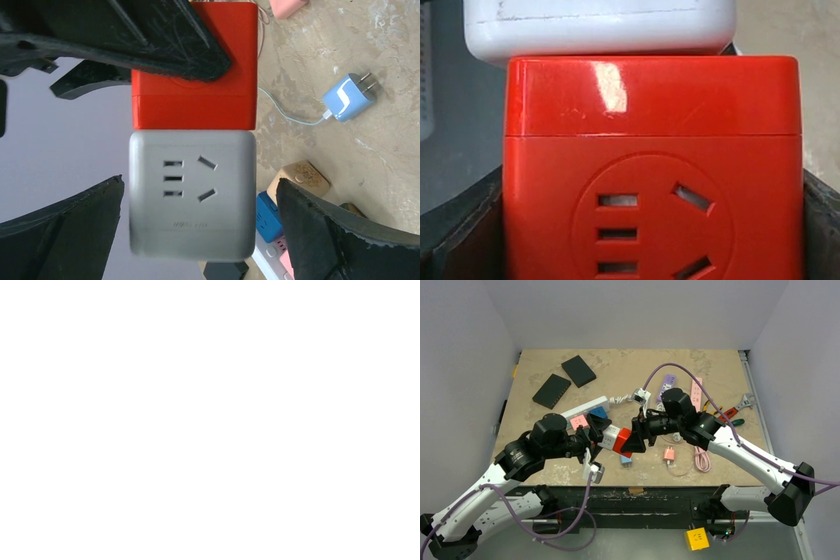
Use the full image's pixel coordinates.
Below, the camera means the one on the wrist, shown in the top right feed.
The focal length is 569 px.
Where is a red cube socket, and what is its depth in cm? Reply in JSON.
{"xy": [651, 227], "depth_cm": 10.5}
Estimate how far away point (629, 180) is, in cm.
10.6
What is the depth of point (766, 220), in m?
0.105
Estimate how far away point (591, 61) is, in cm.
10.9
